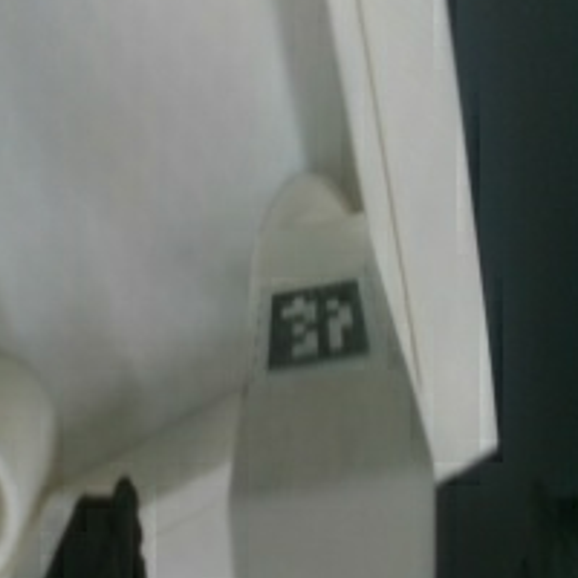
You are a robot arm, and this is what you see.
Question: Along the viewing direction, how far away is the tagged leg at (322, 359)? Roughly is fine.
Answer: 9 cm.

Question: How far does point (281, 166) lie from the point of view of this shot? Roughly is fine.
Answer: 15 cm.

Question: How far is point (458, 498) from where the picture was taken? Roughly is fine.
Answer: 18 cm.

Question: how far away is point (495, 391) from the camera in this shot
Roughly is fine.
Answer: 17 cm.

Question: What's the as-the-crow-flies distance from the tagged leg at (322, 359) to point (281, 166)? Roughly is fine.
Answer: 7 cm.

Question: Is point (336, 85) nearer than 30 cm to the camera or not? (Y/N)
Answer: Y.

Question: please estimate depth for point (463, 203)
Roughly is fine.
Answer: 13 cm.

